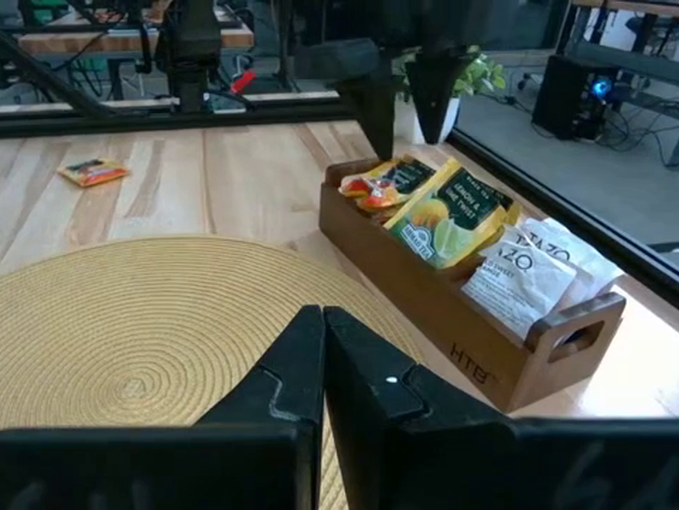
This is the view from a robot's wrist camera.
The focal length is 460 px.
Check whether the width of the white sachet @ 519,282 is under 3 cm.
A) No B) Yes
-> A
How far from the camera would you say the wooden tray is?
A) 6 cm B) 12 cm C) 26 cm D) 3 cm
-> C
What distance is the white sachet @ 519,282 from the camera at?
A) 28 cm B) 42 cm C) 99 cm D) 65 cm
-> A
